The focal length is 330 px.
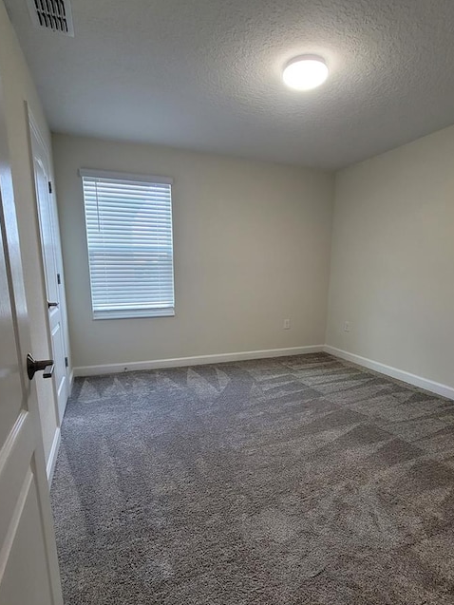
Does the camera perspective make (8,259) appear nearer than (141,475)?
Yes

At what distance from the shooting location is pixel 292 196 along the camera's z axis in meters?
4.42

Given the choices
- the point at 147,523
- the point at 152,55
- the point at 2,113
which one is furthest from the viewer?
the point at 152,55

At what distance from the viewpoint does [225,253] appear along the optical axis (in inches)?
164

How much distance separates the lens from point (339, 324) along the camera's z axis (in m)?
4.55

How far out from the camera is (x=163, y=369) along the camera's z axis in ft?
13.0

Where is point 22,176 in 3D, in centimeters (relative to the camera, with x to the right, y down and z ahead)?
(-112, -68, 197)

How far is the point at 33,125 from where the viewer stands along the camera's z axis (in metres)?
2.38

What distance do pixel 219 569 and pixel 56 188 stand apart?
11.6 ft

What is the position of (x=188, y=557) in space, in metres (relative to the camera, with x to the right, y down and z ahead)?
(-0.17, 1.13, 1.35)

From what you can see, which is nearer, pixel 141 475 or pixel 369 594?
pixel 369 594

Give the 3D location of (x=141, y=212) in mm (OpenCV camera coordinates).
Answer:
(-928, -952, 3802)

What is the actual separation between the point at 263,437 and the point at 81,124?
3.18 meters

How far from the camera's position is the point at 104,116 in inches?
121

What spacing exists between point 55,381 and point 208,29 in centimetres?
248

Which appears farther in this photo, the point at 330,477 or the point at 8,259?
the point at 330,477

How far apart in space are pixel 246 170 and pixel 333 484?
3552 mm

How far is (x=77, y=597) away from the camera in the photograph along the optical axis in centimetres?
118

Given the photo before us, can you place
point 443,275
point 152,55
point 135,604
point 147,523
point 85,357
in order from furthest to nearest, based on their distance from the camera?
point 85,357 > point 443,275 > point 152,55 > point 147,523 > point 135,604

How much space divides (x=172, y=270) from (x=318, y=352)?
7.88 ft

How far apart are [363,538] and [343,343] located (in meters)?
3.24

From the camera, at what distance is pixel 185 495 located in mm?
1754

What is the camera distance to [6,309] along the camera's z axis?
755mm
